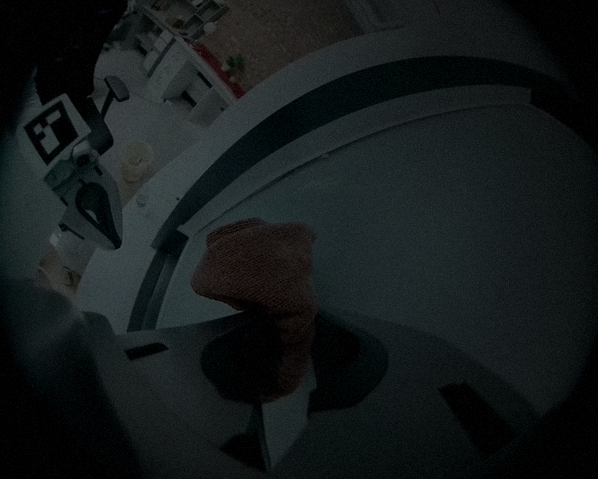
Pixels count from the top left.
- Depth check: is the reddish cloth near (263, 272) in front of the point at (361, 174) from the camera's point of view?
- Yep
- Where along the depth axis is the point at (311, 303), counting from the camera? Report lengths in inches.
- The camera is 3.2 inches from the point at (311, 303).
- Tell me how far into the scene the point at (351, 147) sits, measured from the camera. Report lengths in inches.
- That's 8.7 inches.
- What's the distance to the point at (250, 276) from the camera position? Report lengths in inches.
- Maybe 2.8 inches.
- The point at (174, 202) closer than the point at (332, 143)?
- Nope
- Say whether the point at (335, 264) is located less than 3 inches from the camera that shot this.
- Nope
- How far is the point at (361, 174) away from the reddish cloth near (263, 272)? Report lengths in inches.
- I get 6.8 inches.
